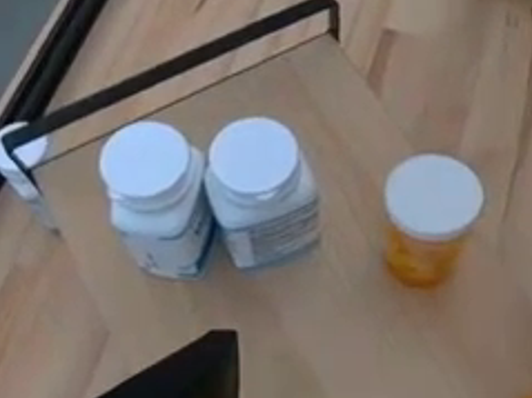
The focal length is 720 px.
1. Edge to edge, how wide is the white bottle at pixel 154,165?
Around 40 mm
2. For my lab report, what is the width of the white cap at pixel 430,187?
Around 44 mm
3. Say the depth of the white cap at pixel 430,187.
Around 329 mm
